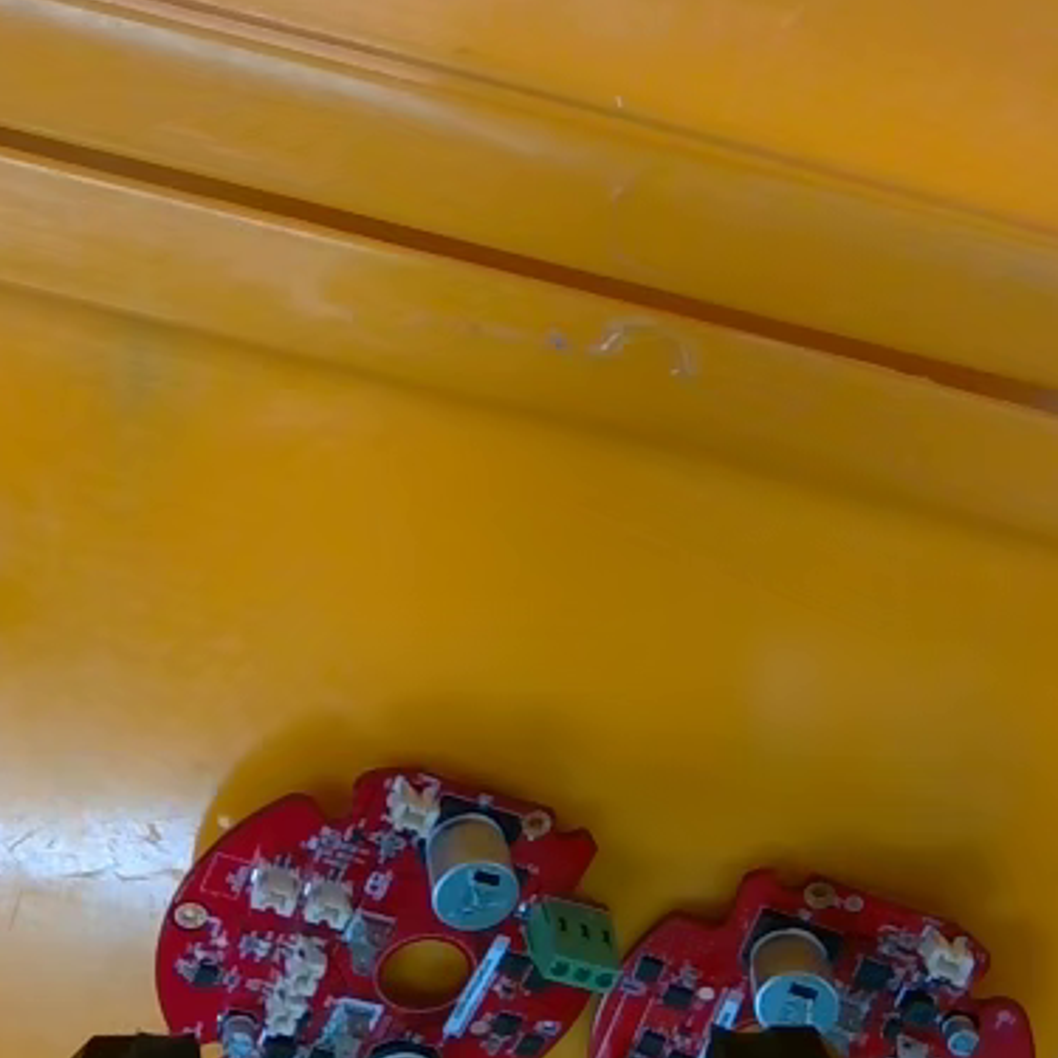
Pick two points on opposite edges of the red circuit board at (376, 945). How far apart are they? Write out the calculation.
Real size ≈ 7.4 cm
Endpoints: (160, 934), (527, 954)
Size in pixels = √((527 − 160)² + (954 − 934)²) = 368 px
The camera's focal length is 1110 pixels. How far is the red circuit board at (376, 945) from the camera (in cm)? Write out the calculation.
Depth = focal length × real size ÷ size in pixels = 1110 × 7.4 ÷ 368 = 22.3 cm
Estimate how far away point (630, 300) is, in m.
0.13
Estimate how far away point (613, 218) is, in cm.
12.3
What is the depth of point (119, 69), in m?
0.12
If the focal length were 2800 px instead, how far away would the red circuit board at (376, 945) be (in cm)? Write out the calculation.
Depth = focal length × real size ÷ size in pixels = 2800 × 7.4 ÷ 368 = 56.3 cm
